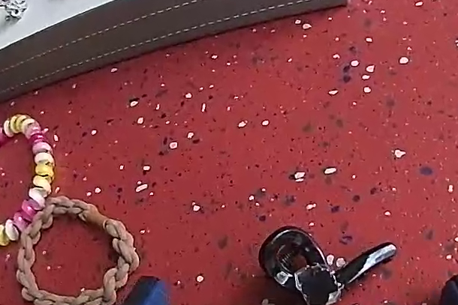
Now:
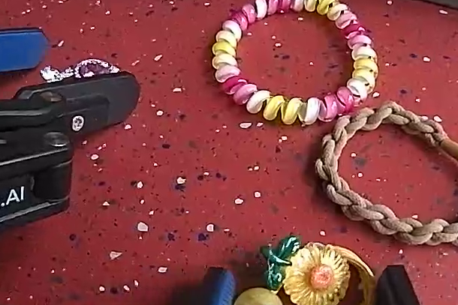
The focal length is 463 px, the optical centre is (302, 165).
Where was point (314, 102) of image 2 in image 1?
[8, 223]
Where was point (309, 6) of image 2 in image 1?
[13, 129]
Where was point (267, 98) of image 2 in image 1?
out of view
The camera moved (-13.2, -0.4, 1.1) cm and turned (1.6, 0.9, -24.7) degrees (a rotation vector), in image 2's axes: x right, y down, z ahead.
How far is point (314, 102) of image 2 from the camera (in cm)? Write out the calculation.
Same point in image 1: (8, 223)
Lens distortion: too large to triangulate
Estimated depth: about 15.5 cm
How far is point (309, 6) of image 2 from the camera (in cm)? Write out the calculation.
Same point in image 1: (13, 129)
Lens distortion: too large to triangulate
Estimated depth: about 18.9 cm
